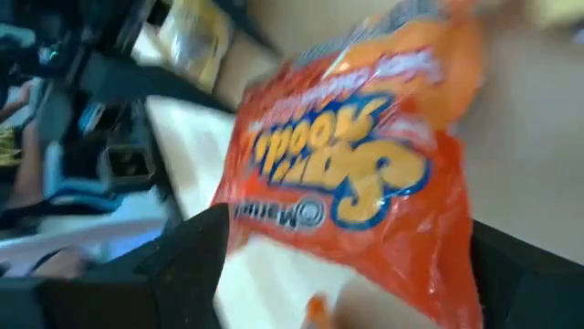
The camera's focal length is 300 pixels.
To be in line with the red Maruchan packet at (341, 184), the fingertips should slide 5 millimetres right.
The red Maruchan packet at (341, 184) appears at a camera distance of 91 millimetres.
